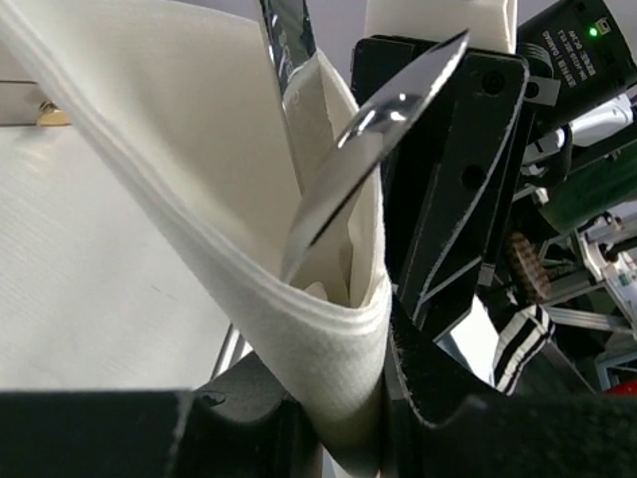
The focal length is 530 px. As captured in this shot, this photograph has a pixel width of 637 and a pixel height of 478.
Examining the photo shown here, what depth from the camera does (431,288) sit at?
0.626 ft

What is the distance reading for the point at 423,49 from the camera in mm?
195

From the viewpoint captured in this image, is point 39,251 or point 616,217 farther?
point 616,217

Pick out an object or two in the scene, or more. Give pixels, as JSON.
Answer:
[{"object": "thin white paper napkin", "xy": [181, 133]}, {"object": "slim shiny metal utensils", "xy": [375, 133]}]

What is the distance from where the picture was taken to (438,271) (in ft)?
0.65

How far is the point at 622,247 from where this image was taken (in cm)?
242.8

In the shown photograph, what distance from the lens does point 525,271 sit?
2354mm

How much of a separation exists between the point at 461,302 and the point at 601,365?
3720 mm

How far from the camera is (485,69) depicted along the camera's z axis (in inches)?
7.05

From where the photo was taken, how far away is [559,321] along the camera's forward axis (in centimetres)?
312.6

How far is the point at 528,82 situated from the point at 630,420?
18.7 cm

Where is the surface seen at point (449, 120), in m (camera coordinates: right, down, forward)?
(0.046, -0.042, 0.184)

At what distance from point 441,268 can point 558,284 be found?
3.02 meters

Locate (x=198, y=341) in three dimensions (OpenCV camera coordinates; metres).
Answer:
(-0.119, 0.102, 0.539)

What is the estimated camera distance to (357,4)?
2.381ft

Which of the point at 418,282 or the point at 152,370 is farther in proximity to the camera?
the point at 152,370

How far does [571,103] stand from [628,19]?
593mm

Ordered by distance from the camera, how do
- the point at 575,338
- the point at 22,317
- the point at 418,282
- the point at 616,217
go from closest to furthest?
1. the point at 418,282
2. the point at 22,317
3. the point at 616,217
4. the point at 575,338
